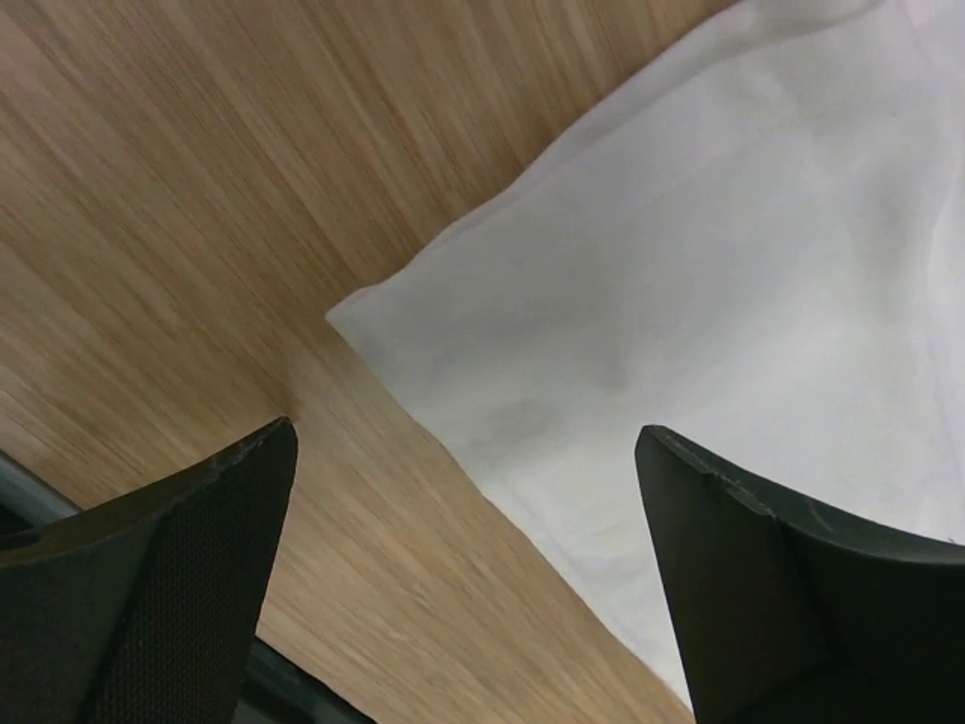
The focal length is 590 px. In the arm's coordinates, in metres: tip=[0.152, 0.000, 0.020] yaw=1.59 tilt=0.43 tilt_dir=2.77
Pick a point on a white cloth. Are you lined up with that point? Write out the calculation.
White cloth: at (726, 264)
Where the gripper would land: (461, 407)
Error right in the image ≈ 0.070 m
Error up in the image ≈ 0.038 m
Image right, in the arm's axes = (cos(yaw), sin(yaw)) = (cos(1.59), sin(1.59)) = (-0.019, 1.000)
Image up, in the arm's axes = (-sin(yaw), cos(yaw)) = (-1.000, -0.019)
Move = error right · image right + error up · image up = 0.070 · (-0.019, 1.000) + 0.038 · (-1.000, -0.019) = (-0.039, 0.069) m
Goal = tip + move = (0.152, 0.000) + (-0.039, 0.069) = (0.113, 0.069) m
Length of the move = √((-0.039)² + 0.069²) = 0.079 m
Lined up (within 0.02 m)? 0.079 ≥ 0.02, so no
